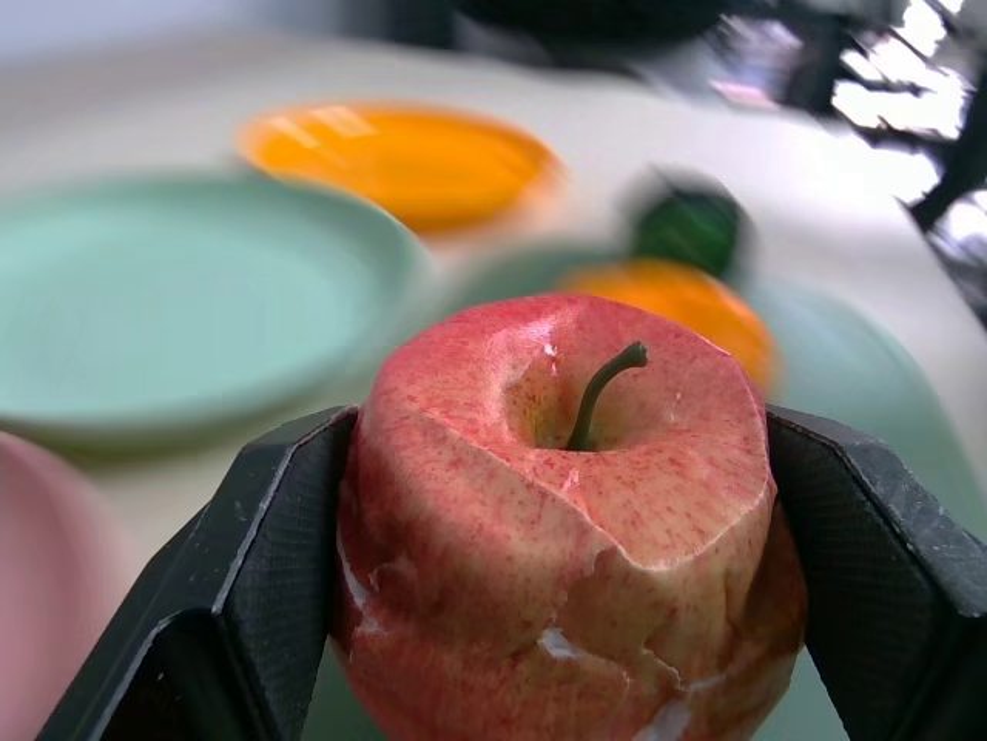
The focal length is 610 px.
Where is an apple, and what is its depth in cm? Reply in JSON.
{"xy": [557, 575], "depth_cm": 6.2}
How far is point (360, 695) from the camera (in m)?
0.073
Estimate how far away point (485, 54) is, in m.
0.882
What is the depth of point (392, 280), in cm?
26.1
